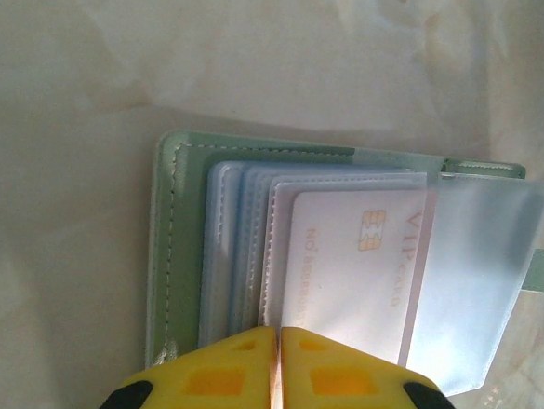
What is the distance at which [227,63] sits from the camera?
84 mm

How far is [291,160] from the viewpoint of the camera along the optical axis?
0.312 ft

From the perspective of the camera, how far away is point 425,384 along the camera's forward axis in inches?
2.48

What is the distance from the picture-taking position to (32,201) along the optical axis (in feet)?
0.222

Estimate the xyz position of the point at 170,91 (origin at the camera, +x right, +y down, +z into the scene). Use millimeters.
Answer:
(-22, -24, 78)

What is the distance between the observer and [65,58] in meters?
0.066

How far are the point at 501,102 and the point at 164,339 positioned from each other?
0.163 meters

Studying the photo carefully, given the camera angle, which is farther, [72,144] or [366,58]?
[366,58]

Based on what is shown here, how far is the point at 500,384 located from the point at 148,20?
0.902 ft

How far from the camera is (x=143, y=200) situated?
79 mm

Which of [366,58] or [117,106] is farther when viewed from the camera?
[366,58]

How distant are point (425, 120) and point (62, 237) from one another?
4.63 inches

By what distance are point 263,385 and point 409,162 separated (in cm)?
9.4

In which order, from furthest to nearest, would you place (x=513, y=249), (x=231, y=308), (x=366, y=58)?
(x=513, y=249), (x=366, y=58), (x=231, y=308)

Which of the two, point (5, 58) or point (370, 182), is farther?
point (370, 182)

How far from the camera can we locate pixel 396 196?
101 mm

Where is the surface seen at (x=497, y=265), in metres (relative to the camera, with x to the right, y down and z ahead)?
(0.090, 0.025, 0.144)

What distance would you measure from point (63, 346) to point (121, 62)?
59 mm

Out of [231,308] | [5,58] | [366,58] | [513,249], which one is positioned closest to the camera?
[5,58]

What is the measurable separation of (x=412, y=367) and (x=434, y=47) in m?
0.114

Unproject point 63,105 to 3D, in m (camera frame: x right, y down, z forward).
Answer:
(-0.039, -0.018, 0.068)

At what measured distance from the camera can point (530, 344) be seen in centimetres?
24.5

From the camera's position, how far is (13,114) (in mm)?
64
